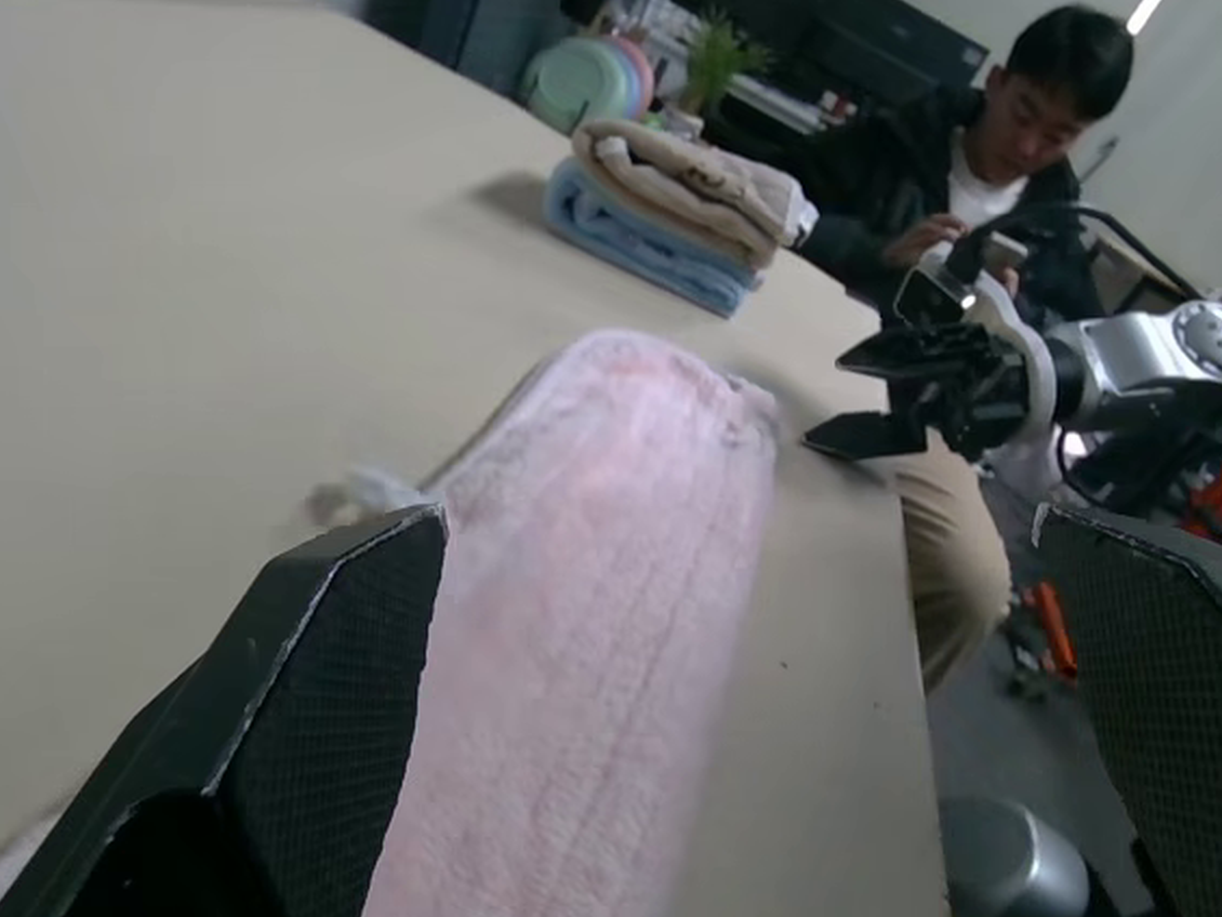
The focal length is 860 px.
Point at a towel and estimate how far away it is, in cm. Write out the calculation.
Pixel: (587, 217)
Edges: (548, 185), (738, 303)
Apparent size = sqrt((738 - 548)**2 + (303 - 185)**2) = 224 px
Actual size ~ 15.1 cm
Depth = focal length * actual size / apparent size = 860 * 15.1 / 224 = 58.0 cm
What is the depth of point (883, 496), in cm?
46.4
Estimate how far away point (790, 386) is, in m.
0.544
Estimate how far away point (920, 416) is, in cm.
45.4
